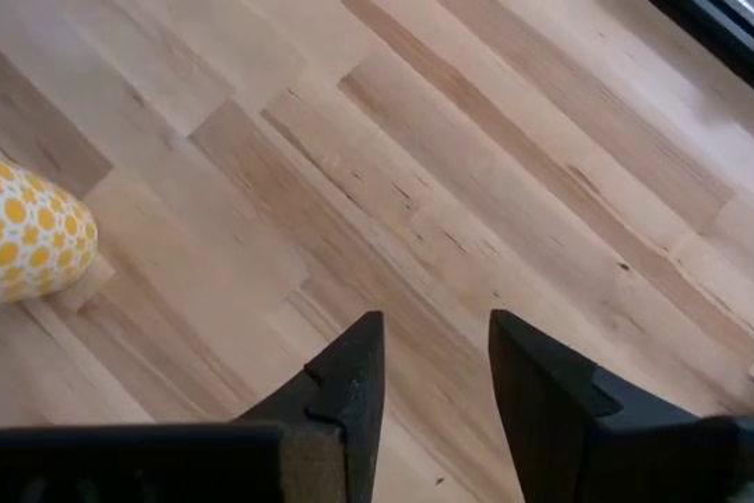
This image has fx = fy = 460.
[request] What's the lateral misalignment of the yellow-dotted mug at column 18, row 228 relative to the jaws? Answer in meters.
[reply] Roughly 0.193 meters left.
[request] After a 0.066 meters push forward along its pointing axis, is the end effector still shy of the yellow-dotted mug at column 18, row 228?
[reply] Yep.
